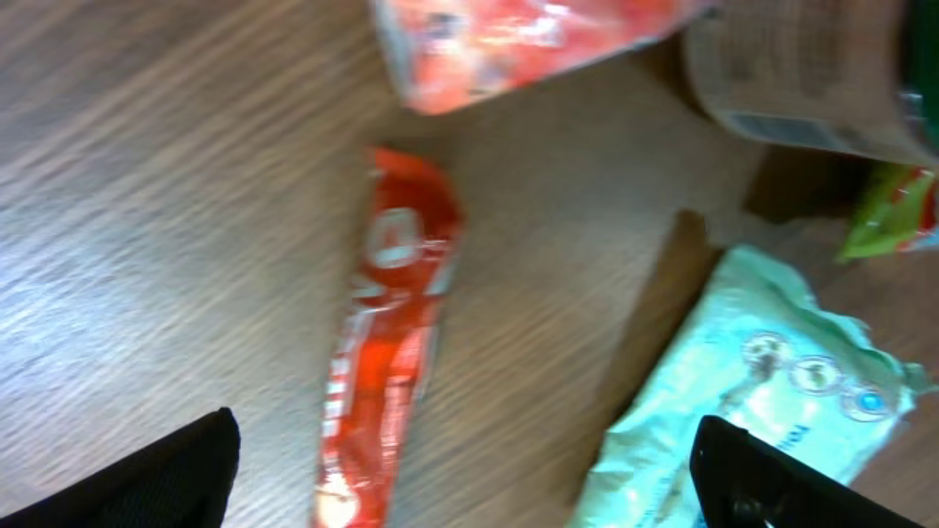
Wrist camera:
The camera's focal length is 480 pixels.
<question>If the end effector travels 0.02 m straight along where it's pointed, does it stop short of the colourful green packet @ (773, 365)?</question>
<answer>Yes</answer>
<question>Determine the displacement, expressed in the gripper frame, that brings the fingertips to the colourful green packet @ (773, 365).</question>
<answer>0.097 m right, 0.021 m down, 0.051 m forward</answer>
